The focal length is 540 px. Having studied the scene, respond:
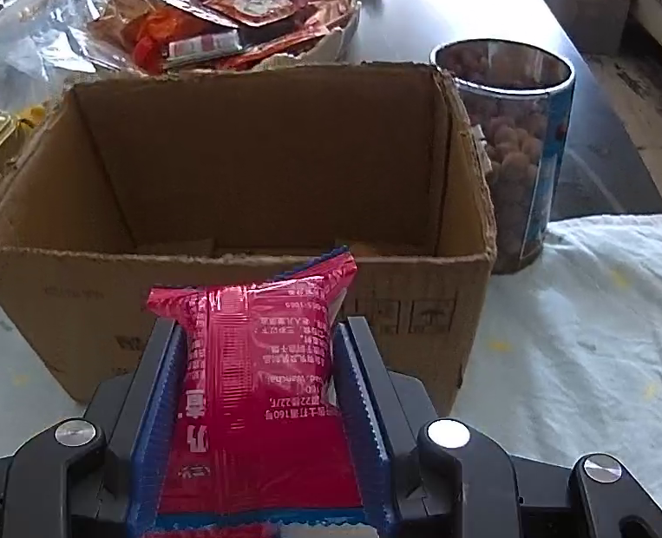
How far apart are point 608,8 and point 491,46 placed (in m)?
1.334

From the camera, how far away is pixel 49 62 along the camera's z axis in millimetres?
468

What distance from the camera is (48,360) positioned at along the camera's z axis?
0.890ft

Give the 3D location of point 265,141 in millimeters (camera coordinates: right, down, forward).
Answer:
(-40, -78, 320)

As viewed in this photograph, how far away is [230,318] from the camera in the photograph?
0.117 metres

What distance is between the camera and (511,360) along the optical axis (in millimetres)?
324

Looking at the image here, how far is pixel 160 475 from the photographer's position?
0.084 meters

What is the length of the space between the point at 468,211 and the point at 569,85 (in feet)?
0.425

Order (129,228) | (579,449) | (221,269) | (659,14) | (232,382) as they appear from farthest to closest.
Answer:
(659,14), (129,228), (579,449), (221,269), (232,382)

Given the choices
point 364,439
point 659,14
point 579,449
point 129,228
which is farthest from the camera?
point 659,14

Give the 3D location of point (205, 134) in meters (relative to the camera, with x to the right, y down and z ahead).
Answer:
(-0.078, -0.083, 0.318)

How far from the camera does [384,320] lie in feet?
0.686

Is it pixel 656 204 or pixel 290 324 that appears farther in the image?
pixel 656 204

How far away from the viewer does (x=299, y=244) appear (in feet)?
1.270

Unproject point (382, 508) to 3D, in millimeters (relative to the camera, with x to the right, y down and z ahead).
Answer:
(8, 35, 72)

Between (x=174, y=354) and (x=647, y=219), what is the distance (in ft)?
1.379

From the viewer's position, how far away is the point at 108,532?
6.5 cm

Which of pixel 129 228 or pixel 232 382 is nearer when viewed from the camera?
pixel 232 382

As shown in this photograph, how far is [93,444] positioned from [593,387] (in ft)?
1.011

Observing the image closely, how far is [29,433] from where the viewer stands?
29.6 centimetres

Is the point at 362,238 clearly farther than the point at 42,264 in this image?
Yes

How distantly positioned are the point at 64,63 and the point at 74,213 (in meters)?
0.282

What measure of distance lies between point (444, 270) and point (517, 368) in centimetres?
16.6
